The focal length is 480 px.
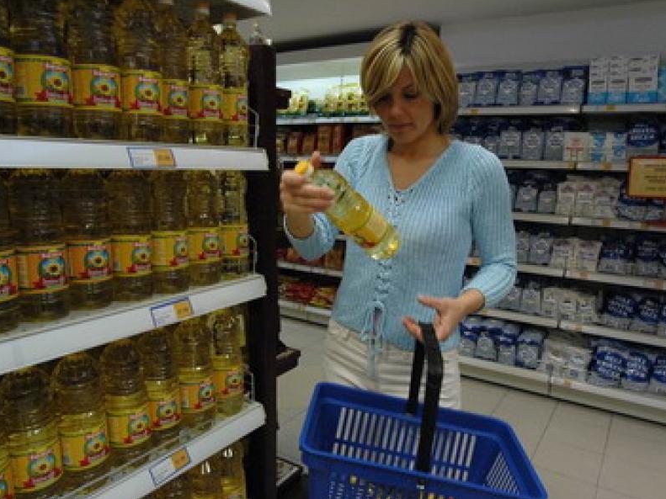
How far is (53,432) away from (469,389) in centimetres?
298

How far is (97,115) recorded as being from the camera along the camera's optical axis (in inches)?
42.4

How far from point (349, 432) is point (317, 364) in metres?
2.75

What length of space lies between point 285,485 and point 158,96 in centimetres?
175

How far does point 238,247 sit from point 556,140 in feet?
9.00

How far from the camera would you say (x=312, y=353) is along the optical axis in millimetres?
3975

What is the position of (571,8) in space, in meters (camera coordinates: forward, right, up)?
(3.46, 1.73, 1.75)

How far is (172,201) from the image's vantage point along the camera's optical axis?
4.34ft

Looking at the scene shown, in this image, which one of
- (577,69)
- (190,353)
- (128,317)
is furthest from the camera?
(577,69)

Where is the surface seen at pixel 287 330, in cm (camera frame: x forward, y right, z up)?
(462, -44, -78)

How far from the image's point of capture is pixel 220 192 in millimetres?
1522

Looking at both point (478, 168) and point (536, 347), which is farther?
point (536, 347)

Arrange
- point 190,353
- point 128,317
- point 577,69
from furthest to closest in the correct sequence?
point 577,69
point 190,353
point 128,317

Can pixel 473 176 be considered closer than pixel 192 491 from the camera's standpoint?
Yes

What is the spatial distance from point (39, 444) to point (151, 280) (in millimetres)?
430

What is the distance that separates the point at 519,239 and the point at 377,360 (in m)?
2.66

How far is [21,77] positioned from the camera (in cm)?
95

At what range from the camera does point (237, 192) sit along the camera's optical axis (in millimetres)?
1539

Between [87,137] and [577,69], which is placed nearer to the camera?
[87,137]

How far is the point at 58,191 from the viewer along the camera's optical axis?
1104 mm

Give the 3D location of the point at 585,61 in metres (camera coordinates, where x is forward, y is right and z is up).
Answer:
(3.39, 1.80, 1.34)

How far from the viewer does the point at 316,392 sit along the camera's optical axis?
1021 millimetres

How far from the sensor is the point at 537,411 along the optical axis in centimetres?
320
